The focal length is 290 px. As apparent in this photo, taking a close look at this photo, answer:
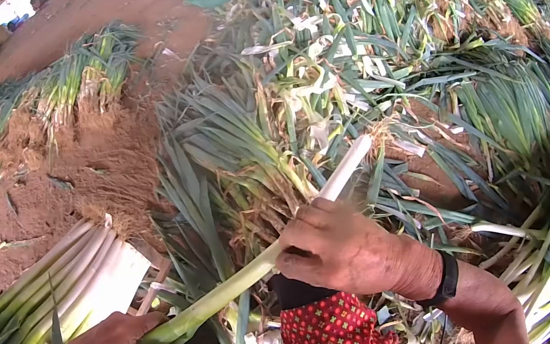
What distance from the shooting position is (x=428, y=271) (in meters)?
0.268

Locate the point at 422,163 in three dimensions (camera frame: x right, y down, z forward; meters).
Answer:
(0.608, -0.032, 1.059)

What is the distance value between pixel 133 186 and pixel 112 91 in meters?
0.751

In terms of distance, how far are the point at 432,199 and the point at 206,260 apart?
3.009ft

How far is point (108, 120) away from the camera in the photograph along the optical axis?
4.639ft

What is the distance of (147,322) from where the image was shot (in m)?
0.260

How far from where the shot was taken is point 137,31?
6.764ft

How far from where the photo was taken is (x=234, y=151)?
1.036m

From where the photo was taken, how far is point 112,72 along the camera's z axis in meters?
1.615

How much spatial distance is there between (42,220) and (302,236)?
1.656m

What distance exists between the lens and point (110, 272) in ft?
1.947

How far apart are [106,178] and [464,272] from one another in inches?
57.83

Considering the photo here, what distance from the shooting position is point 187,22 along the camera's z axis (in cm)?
209.2

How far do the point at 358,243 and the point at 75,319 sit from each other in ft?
2.066

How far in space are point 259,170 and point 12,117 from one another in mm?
2141

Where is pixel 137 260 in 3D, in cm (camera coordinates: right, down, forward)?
(-37.6, 25.4, 71.2)

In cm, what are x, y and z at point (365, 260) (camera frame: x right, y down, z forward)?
(8.9, 8.2, 25.5)

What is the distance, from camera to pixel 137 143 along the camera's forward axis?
4.510 feet
